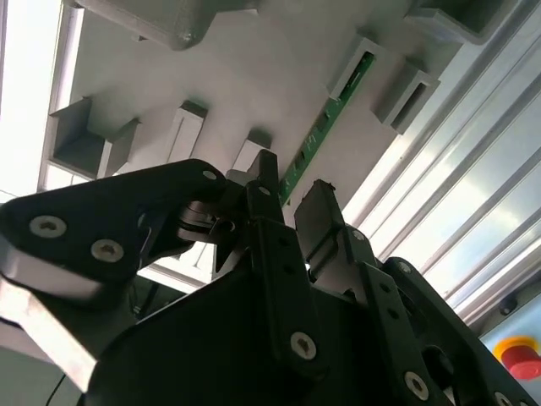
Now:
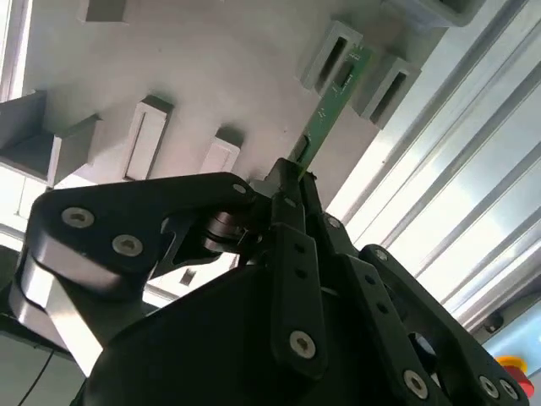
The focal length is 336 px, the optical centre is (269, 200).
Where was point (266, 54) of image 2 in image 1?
[296, 64]
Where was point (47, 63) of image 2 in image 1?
[94, 72]
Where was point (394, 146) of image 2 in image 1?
[408, 147]
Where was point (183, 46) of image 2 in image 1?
[219, 56]
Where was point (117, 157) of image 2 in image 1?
[157, 157]
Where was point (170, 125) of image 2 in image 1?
[204, 128]
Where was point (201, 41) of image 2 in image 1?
[236, 52]
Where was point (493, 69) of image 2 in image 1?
[506, 77]
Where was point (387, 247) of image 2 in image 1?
[401, 239]
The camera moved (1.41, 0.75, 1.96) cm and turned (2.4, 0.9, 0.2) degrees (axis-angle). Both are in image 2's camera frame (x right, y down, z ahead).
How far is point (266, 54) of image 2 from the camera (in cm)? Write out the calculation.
Same point in image 1: (296, 64)
Lens distortion: small
Corrected for the turn = (296, 64) rotated by (-2.4, -0.9, -0.2) degrees = (290, 80)
Shift in y = 80 - 54 = 26 px
Pixels from centre = 80 - 200 = -120 px
Depth = (focal length × move down - pixels from centre × move ahead) / shift = (336 × 0.75 - (-120) × 1.96) / 26 = (252 - (-235.2)) / 26 = 487.2 / 26 = 18.7 cm
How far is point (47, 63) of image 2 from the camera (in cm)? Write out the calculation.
Same point in image 1: (94, 72)
Lens distortion: small
Corrected for the turn = (94, 72) rotated by (-2.4, -0.9, -0.2) degrees = (89, 88)
Shift in x = 89 - 47 = 42 px
Pixels from centre = 89 - 269 = -180 px
Depth = (focal length × move right - pixels from centre × move ahead) / shift = (336 × 1.41 - (-180) × 1.96) / 42 = (473.76 - (-352.8)) / 42 = 826.56 / 42 = 19.7 cm
